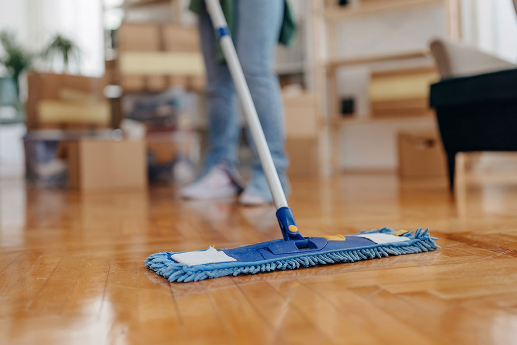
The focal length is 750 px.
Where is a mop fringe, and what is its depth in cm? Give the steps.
Location: (289, 262)
Opposite edges: (146, 266), (435, 244)
Apparent span = √((435 - 146)² + (266 - 244)²) = 290 px
True span ≈ 42.8 cm
Distance from the camera = focal length × true span / apparent span = 750 × 42.8 / 290 = 110.7 cm
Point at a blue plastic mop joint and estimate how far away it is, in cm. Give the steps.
Location: (288, 224)
Opposite edges: (280, 207), (295, 240)
Apparent span = √((295 - 280)² + (240 - 207)²) = 36 px
True span ≈ 5.6 cm
Distance from the camera = focal length × true span / apparent span = 750 × 5.6 / 36 = 116.7 cm
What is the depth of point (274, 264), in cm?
108.5
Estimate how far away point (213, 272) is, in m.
1.056
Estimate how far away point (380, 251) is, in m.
1.138
